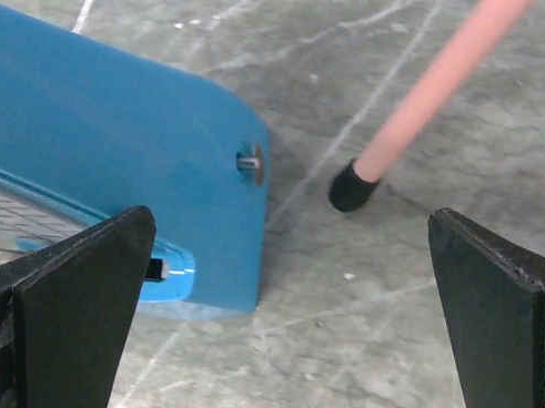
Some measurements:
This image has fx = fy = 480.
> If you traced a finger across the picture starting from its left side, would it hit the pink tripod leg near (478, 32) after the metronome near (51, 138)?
Yes
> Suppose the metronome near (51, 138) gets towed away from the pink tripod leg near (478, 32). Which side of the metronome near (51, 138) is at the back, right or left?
Right
